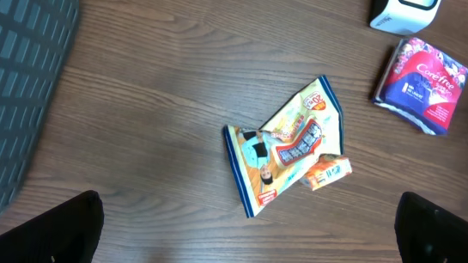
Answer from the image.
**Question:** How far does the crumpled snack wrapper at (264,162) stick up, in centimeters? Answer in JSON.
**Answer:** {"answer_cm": 7.4}

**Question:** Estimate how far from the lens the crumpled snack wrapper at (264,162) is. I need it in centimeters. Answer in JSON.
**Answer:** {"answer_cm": 40.2}

